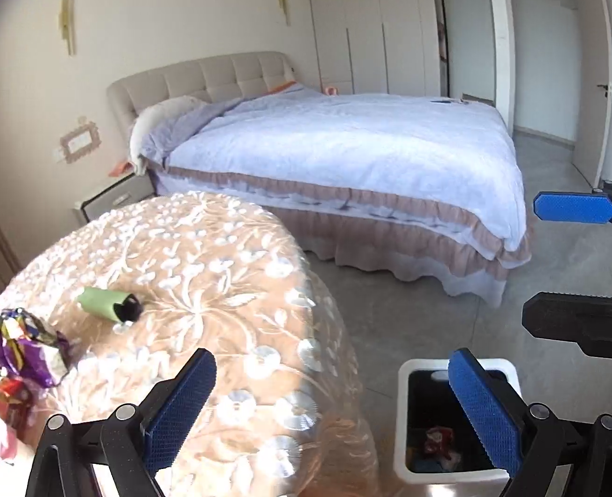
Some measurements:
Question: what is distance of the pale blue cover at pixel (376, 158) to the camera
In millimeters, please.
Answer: About 778 millimeters.

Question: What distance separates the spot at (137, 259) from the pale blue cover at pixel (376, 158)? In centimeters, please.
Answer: About 66.7 centimeters.

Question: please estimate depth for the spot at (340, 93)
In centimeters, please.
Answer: About 321.9 centimeters.

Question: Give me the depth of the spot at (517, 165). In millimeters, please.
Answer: About 671 millimeters.

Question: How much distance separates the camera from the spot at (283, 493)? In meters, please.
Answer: About 0.105 meters.

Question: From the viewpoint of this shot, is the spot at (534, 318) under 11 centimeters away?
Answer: Yes.

